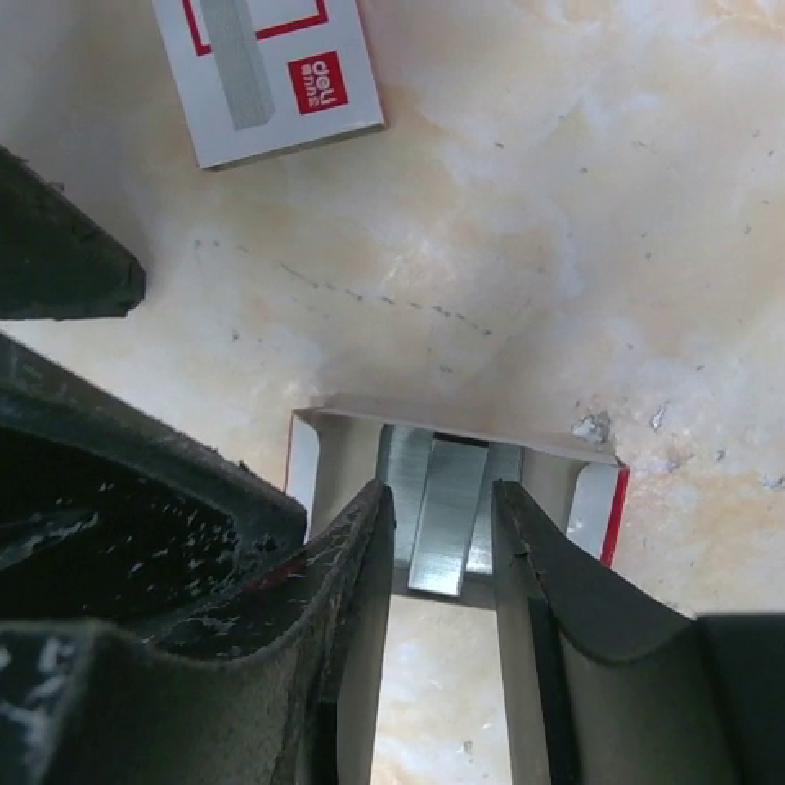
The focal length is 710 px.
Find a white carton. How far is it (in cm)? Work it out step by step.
Location: (267, 56)
Edge pixels: (178, 86), (365, 41)
Apparent size = sqrt((365 - 178)^2 + (86 - 41)^2) = 192 px
Real size: about 3.8 cm
Depth = focal length * real size / apparent size = 710 * 3.8 / 192 = 14.1 cm
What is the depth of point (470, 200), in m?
0.150
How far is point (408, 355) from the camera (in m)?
0.159
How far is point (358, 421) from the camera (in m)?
0.155
